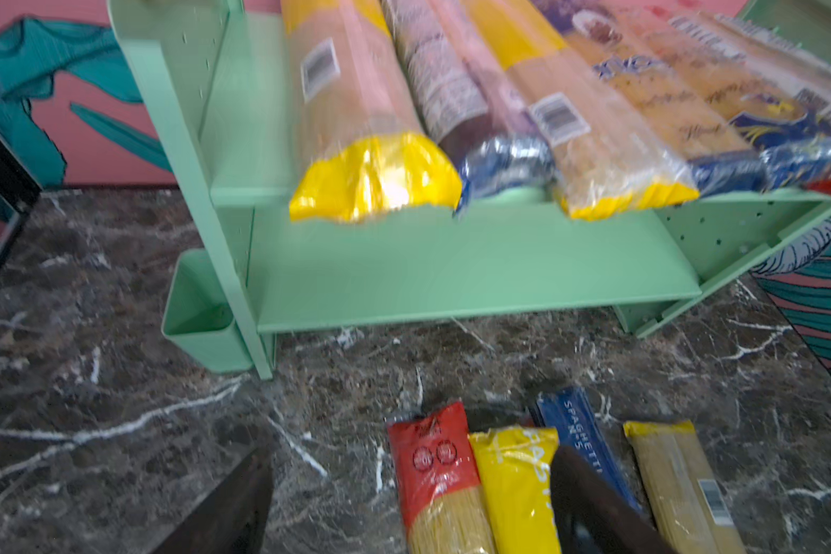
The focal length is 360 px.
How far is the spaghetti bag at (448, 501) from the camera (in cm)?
33.8
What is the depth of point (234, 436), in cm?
36.8
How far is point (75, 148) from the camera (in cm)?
49.5
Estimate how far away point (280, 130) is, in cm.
22.1
